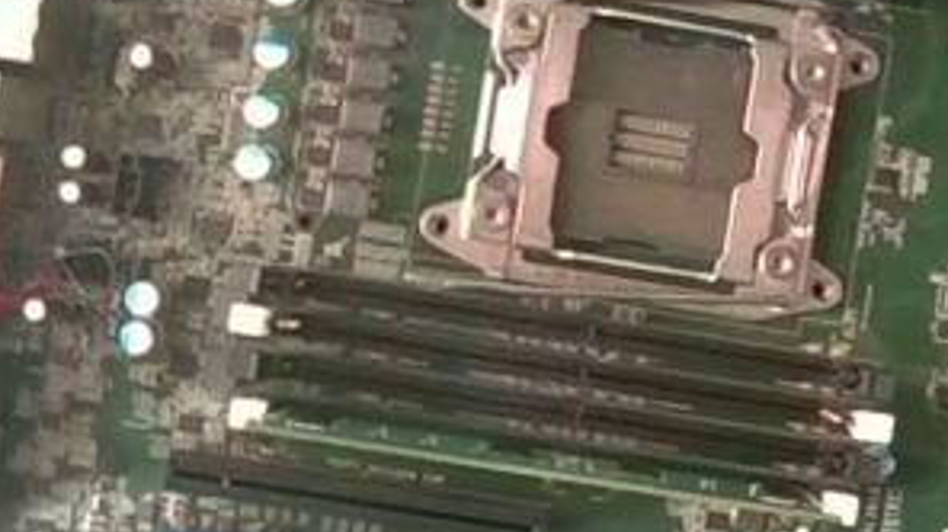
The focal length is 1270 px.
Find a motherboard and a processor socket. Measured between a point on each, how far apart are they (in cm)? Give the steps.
Motherboard: at (549, 177), depth ≈ 30.2 cm
Processor socket: at (658, 120), depth ≈ 30.9 cm
Difference across the image ≈ 3.0 cm
Depth difference = 30.9 - 30.2 = 0.7 cm
Distance = √(difference across the image² + depth difference²) = √(3.0² + 0.7²) = 3.1 cm
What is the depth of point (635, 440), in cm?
31.0
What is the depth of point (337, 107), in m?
0.307
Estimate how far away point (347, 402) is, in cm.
30.6
